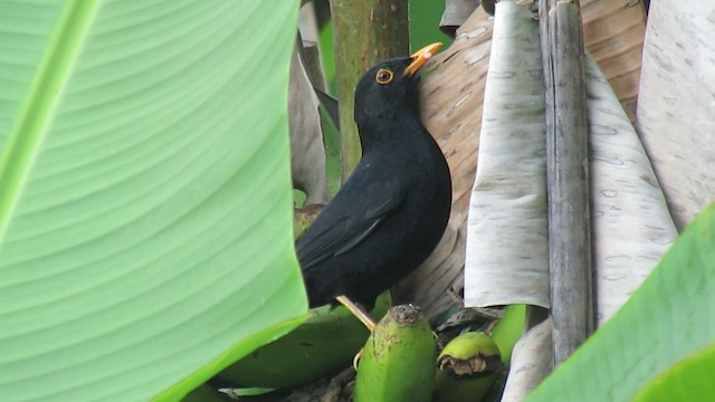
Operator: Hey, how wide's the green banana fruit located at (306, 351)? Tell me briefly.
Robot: 3.2 centimetres or so.
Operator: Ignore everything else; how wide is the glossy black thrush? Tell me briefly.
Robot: Approximately 7.5 centimetres.
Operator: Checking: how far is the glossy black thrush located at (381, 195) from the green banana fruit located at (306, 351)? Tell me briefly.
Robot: I'd say 22.6 centimetres.
